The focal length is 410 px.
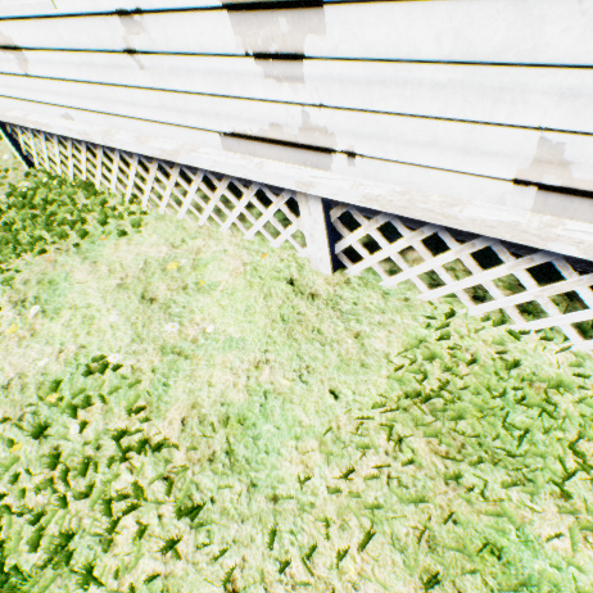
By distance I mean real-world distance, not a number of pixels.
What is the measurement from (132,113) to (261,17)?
5.47ft

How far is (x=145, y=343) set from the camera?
10.2 ft

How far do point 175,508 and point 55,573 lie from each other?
2.22 feet

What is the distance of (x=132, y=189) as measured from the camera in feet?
14.6

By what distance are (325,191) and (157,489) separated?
2006 millimetres

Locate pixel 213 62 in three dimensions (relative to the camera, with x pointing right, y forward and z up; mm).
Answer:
(-496, 2479, 1382)

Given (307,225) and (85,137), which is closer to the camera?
(307,225)

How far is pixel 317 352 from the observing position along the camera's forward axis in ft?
9.04

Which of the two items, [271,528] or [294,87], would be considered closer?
[271,528]

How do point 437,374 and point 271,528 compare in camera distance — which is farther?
point 437,374

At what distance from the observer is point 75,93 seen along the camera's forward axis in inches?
143

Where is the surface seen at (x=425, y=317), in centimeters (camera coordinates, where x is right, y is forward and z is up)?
(87, 281, -15)

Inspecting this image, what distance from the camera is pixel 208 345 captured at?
2.98m

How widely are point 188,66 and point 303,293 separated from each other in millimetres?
1689

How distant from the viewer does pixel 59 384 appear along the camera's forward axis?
2.93 meters

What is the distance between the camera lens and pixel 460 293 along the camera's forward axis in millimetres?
2719

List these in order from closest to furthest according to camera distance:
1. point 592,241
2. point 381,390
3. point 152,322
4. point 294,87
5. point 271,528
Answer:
1. point 592,241
2. point 271,528
3. point 294,87
4. point 381,390
5. point 152,322

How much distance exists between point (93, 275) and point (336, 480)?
295 cm

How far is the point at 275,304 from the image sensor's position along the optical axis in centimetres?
312

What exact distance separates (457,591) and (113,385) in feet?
7.76

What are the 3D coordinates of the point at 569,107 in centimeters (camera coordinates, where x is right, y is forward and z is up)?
(103, 162, 71)

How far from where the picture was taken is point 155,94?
299cm

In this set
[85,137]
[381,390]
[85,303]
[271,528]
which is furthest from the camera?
[85,137]
